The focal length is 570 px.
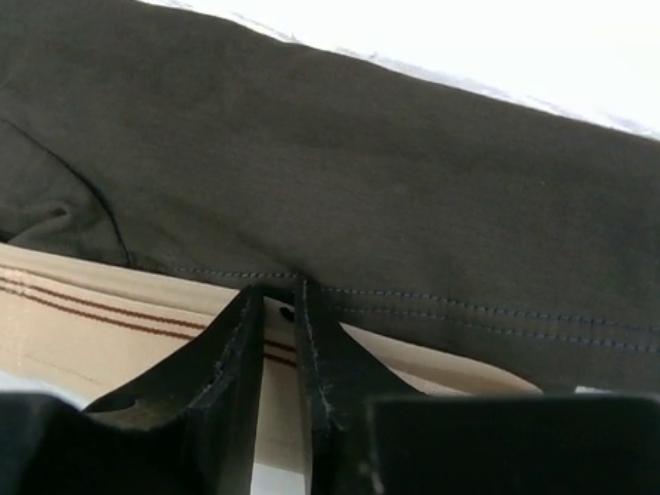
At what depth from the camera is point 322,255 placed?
144mm

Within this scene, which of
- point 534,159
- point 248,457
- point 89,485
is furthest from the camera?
point 534,159

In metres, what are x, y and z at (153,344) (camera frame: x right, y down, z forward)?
(-0.048, 0.026, 0.152)

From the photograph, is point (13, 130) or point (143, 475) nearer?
point (143, 475)

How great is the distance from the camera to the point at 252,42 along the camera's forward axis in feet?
0.466

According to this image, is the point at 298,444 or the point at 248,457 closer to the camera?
the point at 248,457

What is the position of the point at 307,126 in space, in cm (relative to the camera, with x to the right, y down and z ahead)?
(-0.6, -3.1, 14.3)

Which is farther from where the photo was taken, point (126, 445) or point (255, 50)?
point (255, 50)

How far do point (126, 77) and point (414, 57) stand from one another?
0.246 feet

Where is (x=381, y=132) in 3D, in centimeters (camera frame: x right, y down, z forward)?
(1.3, -2.9, 14.2)

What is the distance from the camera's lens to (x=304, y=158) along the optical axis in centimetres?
14.3

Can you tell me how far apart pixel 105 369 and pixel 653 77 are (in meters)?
0.159

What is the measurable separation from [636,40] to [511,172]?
42 millimetres

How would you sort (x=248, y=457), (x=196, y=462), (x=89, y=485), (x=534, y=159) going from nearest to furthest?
1. (x=89, y=485)
2. (x=196, y=462)
3. (x=248, y=457)
4. (x=534, y=159)

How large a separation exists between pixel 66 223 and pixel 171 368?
3.21 inches

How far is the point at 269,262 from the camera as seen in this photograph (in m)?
0.147

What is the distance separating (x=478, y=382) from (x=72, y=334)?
10.9cm

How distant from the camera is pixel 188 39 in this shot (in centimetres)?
14.4

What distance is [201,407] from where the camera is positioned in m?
0.072

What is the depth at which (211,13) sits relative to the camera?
0.468 feet

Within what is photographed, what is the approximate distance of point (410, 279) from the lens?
0.143m

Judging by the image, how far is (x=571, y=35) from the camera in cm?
13.6
